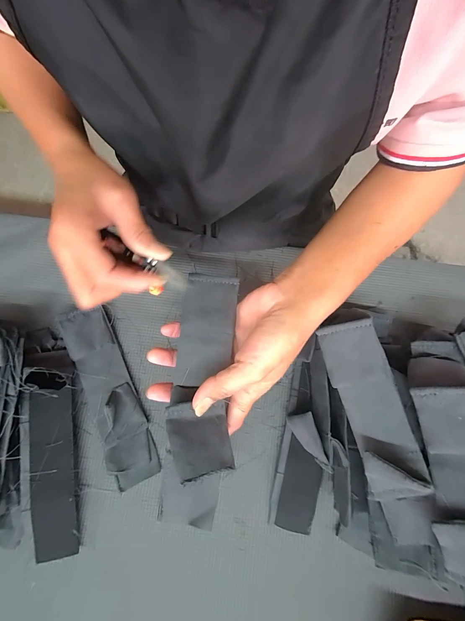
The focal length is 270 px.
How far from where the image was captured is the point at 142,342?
322 millimetres

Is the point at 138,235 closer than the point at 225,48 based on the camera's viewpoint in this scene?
No

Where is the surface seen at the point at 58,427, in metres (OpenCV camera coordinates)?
(-0.178, 0.119, 0.278)

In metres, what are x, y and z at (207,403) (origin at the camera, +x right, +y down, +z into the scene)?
(-0.018, 0.067, 0.197)

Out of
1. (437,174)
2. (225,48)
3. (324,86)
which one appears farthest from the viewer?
(437,174)

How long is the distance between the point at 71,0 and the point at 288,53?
11.6 centimetres

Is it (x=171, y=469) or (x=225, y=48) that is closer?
(x=225, y=48)

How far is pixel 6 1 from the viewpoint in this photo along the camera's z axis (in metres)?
0.150

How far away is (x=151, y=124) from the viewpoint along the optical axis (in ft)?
0.624

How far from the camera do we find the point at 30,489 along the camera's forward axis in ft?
0.862

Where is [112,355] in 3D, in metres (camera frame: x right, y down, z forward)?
(-0.135, 0.051, 0.306)

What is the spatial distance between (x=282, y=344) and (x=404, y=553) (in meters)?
0.224

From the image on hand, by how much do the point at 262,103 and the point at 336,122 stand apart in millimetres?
50

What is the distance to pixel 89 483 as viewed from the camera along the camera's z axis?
0.947ft

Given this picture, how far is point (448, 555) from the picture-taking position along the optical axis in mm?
203

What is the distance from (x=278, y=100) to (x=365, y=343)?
181 millimetres

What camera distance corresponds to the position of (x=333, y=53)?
0.441ft

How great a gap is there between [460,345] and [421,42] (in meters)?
0.218

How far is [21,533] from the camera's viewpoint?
262 mm

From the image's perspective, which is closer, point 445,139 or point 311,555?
point 445,139

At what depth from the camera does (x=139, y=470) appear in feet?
0.928

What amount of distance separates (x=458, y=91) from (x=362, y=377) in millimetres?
208

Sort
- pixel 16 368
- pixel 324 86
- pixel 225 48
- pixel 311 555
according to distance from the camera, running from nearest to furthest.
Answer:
1. pixel 225 48
2. pixel 324 86
3. pixel 16 368
4. pixel 311 555
